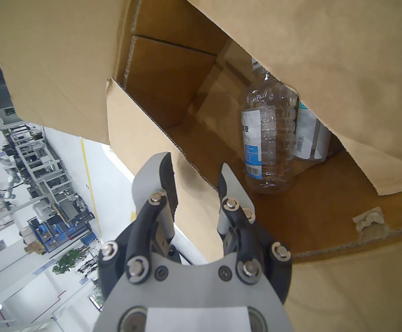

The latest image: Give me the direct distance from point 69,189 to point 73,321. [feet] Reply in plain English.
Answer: My estimate is 13.2 feet.
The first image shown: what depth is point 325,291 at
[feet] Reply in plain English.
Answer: I'd estimate 0.3 feet.
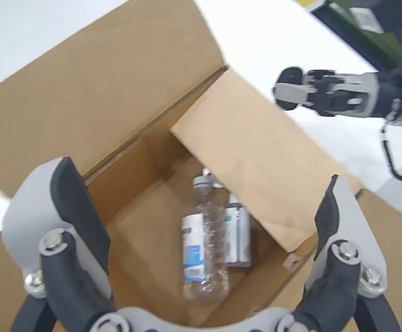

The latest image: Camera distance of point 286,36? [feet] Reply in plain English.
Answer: Close to 1.9 feet.
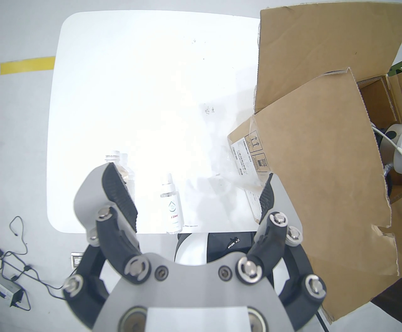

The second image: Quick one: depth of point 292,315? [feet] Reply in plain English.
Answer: The camera is 0.2 feet from point 292,315.
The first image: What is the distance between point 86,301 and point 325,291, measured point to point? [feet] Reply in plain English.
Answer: Roughly 21.3 feet.
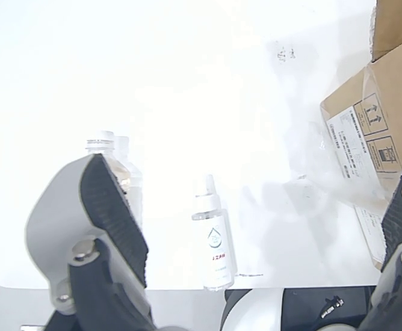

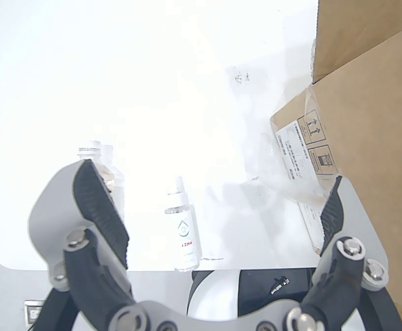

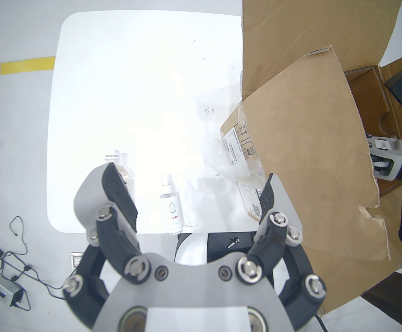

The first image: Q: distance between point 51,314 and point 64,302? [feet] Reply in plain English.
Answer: Roughly 1.8 feet in a straight line.
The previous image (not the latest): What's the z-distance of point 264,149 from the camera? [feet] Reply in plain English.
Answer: 1.3 feet.
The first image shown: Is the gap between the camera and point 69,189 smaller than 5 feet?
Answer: no
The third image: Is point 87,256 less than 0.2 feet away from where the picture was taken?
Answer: no
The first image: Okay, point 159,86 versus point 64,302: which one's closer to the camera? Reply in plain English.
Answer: The nearer one is point 159,86.
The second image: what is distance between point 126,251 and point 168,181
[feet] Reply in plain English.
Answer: It comes to 0.4 feet.
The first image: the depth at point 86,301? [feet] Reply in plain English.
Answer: About 13.3 feet from the camera.
